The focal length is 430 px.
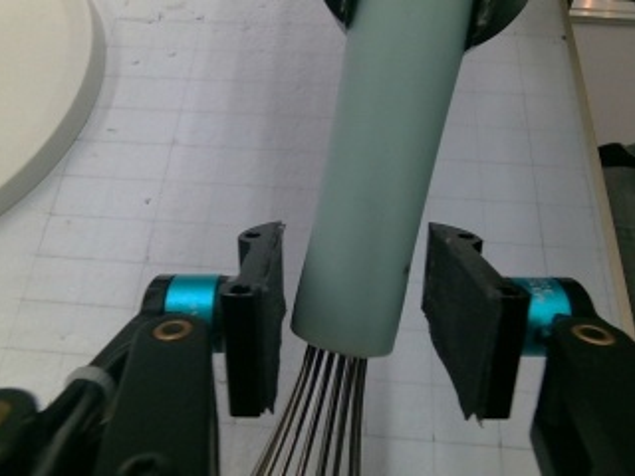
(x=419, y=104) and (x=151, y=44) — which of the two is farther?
(x=151, y=44)

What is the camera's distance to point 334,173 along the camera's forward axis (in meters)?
0.082

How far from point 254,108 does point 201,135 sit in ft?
0.096

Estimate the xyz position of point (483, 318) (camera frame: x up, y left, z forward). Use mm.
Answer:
(-13, -26, 69)

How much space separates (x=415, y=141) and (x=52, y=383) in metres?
0.162

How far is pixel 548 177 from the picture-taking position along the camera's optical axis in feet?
0.633

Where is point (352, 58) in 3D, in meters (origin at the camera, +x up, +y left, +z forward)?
(0.041, -0.008, 0.098)

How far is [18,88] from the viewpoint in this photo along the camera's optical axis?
19.9 centimetres

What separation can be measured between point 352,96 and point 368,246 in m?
0.030

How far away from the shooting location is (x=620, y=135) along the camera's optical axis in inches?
35.42

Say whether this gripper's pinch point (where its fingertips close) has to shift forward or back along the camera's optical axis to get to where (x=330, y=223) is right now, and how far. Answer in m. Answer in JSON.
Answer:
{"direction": "back", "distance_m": 0.030}

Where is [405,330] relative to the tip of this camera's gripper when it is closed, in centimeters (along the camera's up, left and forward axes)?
(-3.0, -2.5, 5.6)

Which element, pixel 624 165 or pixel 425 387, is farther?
pixel 624 165

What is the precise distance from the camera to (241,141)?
0.201 metres

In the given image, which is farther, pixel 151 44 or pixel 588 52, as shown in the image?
pixel 588 52

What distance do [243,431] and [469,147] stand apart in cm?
15.5

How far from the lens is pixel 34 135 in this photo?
189mm

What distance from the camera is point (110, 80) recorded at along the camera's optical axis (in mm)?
215

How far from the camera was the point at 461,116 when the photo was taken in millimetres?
206

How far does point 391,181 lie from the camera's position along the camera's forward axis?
81mm

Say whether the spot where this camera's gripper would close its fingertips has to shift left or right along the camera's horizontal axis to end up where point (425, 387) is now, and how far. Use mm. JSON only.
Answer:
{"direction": "right", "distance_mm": 31}

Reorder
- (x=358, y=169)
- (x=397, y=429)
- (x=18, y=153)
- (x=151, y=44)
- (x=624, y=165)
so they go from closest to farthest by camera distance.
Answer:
1. (x=358, y=169)
2. (x=397, y=429)
3. (x=18, y=153)
4. (x=151, y=44)
5. (x=624, y=165)

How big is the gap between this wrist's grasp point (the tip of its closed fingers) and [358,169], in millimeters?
37

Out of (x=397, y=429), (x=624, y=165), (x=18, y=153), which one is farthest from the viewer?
(x=624, y=165)

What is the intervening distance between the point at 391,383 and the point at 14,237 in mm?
170

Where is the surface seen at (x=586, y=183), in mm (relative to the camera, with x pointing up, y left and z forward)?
(24, -120, 192)

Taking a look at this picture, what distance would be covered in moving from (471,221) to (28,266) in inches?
7.45
